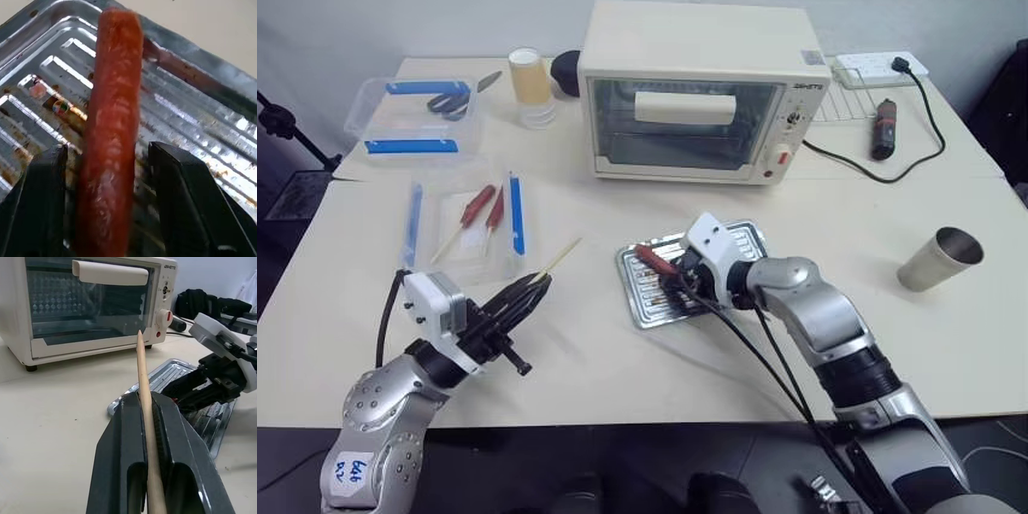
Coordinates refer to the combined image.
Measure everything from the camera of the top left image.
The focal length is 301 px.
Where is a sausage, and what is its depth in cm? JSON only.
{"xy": [111, 167], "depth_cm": 8.7}
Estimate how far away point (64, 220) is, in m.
0.09
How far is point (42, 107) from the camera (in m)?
0.12
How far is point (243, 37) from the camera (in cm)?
13.7
